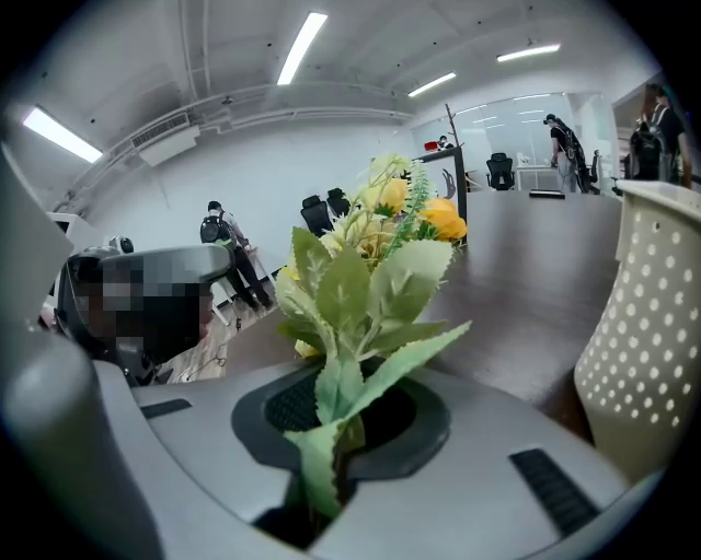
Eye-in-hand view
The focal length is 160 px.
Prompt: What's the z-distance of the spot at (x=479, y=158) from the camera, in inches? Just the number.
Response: 114.3

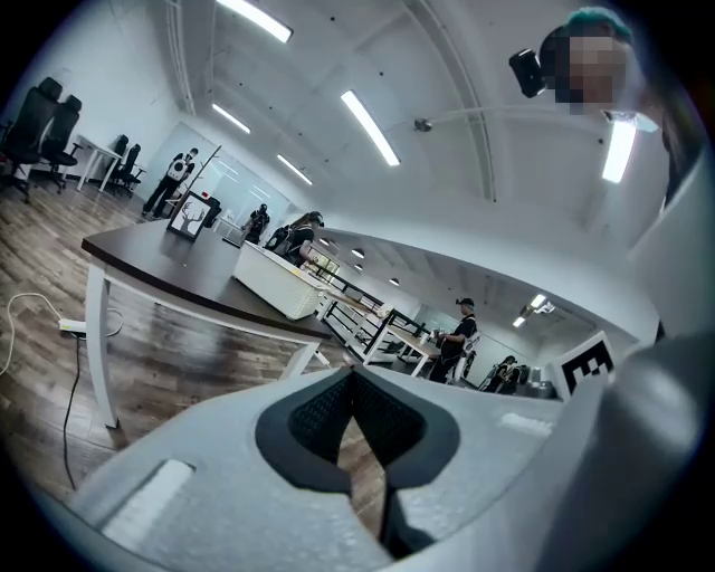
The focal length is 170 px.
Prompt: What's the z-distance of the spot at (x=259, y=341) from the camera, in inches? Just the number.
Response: 62.2

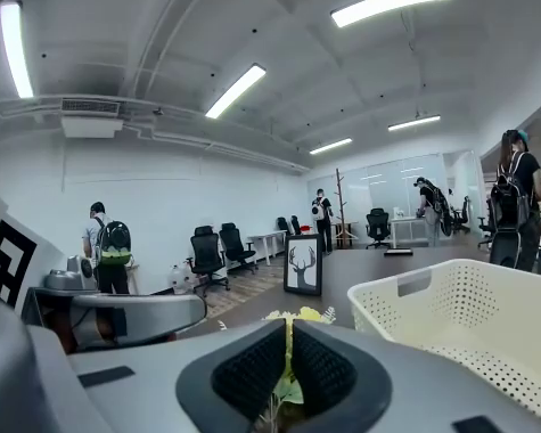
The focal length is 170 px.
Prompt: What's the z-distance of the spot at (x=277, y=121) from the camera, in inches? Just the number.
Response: 175.3

